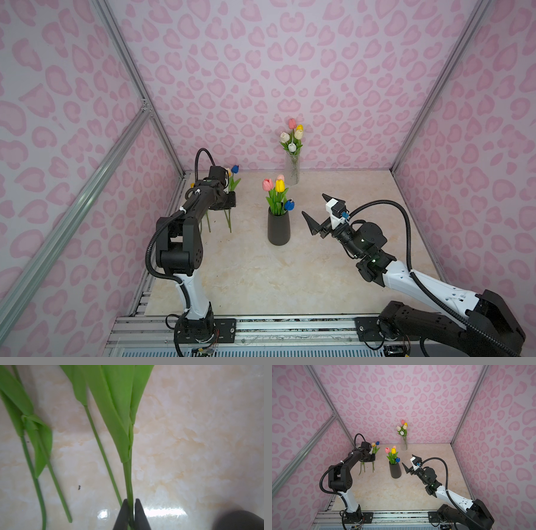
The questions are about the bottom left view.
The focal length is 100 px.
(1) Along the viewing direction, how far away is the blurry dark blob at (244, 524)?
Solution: approximately 18.2 centimetres
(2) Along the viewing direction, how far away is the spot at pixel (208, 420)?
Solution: approximately 19.2 centimetres
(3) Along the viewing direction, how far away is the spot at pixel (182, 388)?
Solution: approximately 18.2 centimetres
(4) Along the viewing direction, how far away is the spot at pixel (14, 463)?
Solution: approximately 16.4 centimetres
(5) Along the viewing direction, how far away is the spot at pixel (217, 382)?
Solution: approximately 18.8 centimetres
